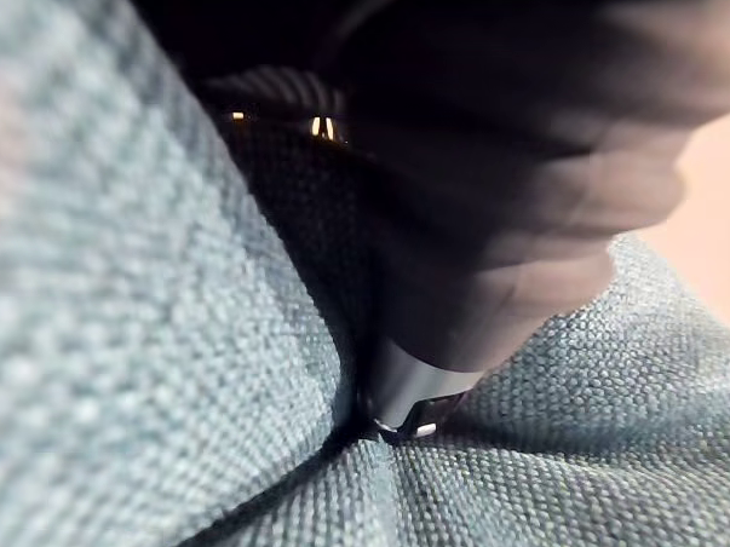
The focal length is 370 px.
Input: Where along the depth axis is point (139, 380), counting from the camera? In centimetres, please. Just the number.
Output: 4.9
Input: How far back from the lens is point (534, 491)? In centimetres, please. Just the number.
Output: 7.4
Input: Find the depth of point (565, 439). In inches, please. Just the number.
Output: 3.2
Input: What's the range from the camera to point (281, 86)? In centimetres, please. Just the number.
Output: 8.1
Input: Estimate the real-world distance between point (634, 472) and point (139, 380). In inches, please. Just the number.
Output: 3.8
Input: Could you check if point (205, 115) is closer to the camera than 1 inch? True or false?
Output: False.
